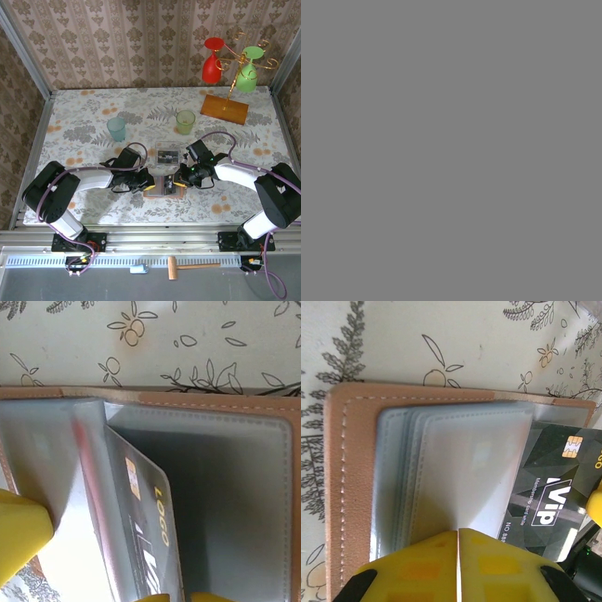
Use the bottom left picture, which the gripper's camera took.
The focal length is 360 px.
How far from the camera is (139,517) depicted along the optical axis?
0.119 meters

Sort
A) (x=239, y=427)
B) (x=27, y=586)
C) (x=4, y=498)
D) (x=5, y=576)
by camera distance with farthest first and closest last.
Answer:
(x=27, y=586), (x=4, y=498), (x=5, y=576), (x=239, y=427)

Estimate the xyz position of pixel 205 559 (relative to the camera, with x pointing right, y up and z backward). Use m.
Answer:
(0.017, -0.034, -0.112)

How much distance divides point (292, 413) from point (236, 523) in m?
0.035

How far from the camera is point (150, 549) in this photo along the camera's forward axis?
4.59 inches

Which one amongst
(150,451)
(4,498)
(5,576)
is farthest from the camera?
(4,498)

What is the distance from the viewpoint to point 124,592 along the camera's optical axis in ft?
0.476

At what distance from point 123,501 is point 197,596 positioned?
5.3 centimetres

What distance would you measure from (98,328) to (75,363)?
19 millimetres

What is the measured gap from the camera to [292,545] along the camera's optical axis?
9.0 cm

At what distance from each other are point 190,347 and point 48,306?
0.059m

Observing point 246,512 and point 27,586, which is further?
point 27,586

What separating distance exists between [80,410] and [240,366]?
0.186ft

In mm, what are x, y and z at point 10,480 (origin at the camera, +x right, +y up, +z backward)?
(-70, -15, -187)

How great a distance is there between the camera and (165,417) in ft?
0.342

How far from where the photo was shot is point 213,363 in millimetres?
96

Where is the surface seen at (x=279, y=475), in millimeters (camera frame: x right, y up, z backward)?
(31, -6, -85)

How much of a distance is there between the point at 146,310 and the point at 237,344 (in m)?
0.030

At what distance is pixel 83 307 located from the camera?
11.9 centimetres

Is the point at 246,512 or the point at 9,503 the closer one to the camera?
the point at 246,512

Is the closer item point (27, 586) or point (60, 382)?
point (60, 382)

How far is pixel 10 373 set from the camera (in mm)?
161

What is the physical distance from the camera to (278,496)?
0.088m
